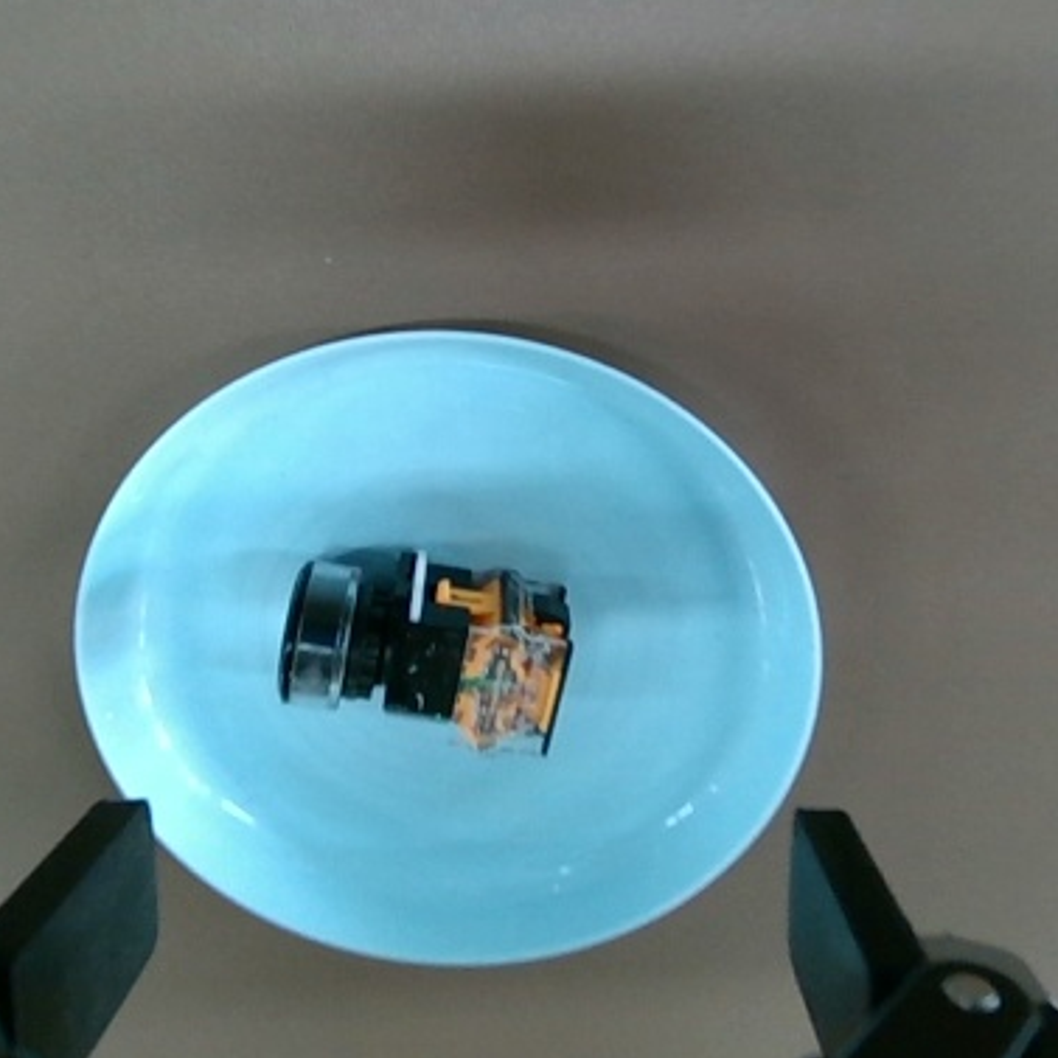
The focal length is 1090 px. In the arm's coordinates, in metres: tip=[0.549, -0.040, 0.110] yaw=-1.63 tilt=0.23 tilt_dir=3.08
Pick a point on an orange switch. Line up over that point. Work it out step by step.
Orange switch: at (427, 652)
Where the gripper would land: (505, 515)
Offset right in the image ~ -0.019 m
Offset up in the image ~ -0.022 m
Image right, in the arm's axes = (cos(yaw), sin(yaw)) = (cos(-1.63), sin(-1.63)) = (-0.059, -0.998)
Image up, in the arm's axes = (-sin(yaw), cos(yaw)) = (0.998, -0.059)
Move = offset right * image right + offset up * image up = -0.019 * (-0.059, -0.998) + (-0.022) * (0.998, -0.059) = (-0.021, 0.020) m
New position = tip + move = (0.549, -0.040) + (-0.021, 0.020) = (0.528, -0.020) m
Length of the move = sqrt((-0.021)**2 + 0.020**2) = 0.029 m
Lined up before moving (within 0.02 m)? 0.029 >= 0.02, so no
